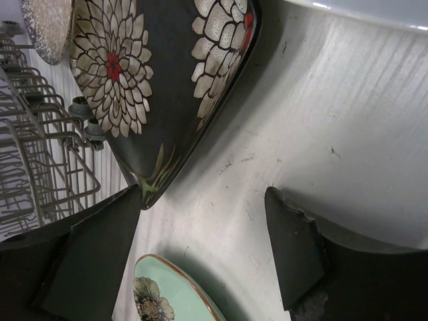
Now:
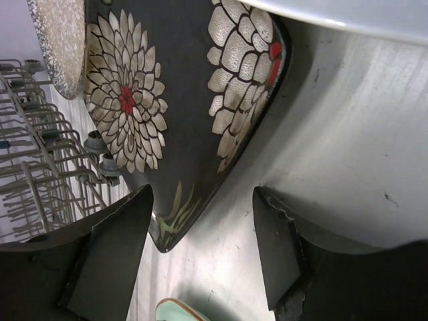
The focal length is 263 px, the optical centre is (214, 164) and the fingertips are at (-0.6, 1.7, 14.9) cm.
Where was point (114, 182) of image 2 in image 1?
[98, 147]
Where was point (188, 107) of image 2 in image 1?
[172, 73]
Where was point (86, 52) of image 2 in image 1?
[73, 16]
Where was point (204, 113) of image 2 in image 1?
[187, 79]
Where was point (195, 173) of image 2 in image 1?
[176, 135]
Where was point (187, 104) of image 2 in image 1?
[172, 71]
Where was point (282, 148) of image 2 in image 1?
[253, 112]
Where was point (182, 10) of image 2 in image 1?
out of view
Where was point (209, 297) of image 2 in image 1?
[185, 252]
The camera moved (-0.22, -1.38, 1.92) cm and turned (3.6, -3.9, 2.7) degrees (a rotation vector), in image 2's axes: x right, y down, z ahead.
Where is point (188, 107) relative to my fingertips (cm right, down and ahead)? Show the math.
Same point in image 1: (172, 73)
Lens distortion: small
Corrected for the turn = (172, 73) rotated by (-3.6, 3.9, -2.7) degrees = (187, 93)
Disparity in y = 93 - 107 = -14 px
Pixels from centre = 93 - 164 = -71 px
Depth = (focal length * move down - pixels from centre * move ahead) / disparity = (263 * (-1.38) - (-71) * 1.92) / (-14) = (-362.94 - (-136.32)) / (-14) = -226.62 / (-14) = 16.2 cm
Right of the camera = (x - centre x) * depth / focal length = (188 - 214) * 16.2 / 263 = -1.6 cm
Down from the camera = (y - centre y) * depth / focal length = (107 - 164) * 16.2 / 263 = -3.5 cm
Offset = (right, down, depth) - fingertips = (-1.6, -3.5, 16.2) - (-0.6, 1.7, 14.9) = (-1.0, -5.2, 1.3) cm
Between the fingers? no
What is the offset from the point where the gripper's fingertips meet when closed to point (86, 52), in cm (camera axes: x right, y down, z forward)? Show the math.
Same point in image 1: (73, 16)
Lens distortion: small
Corrected for the turn = (73, 16) rotated by (-3.6, 3.9, -2.7) degrees = (93, 47)
Disparity in x = 93 - 86 = 7 px, too small to triangulate
Estimated depth: about 24.0 cm
Right of the camera: about -11.8 cm
Down from the camera: about -10.4 cm
Offset = (right, down, depth) - fingertips = (-11.8, -10.4, 24.0) - (-0.6, 1.7, 14.9) = (-11.2, -12.1, 9.1) cm
Between the fingers? no
